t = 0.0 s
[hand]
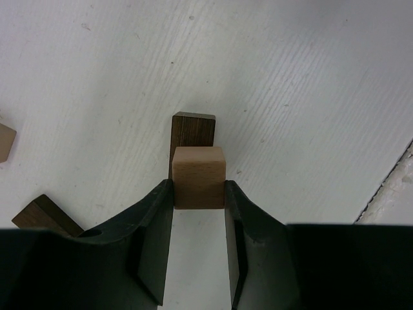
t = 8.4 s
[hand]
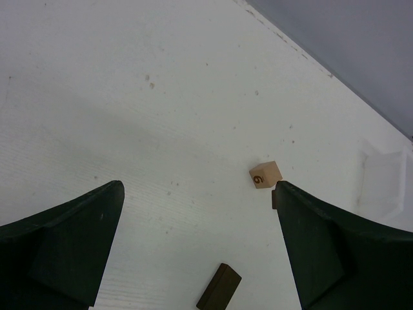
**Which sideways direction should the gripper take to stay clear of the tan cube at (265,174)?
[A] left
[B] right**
[A] left

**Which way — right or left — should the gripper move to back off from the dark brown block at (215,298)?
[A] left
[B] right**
[A] left

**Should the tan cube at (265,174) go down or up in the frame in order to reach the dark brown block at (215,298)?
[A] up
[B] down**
[B] down

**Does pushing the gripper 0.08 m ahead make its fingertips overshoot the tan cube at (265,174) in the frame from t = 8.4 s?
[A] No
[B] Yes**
[A] No

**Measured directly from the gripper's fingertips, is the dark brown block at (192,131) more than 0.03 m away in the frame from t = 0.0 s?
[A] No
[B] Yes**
[B] Yes

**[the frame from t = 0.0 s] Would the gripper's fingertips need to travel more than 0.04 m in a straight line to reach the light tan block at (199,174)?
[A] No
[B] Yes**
[A] No

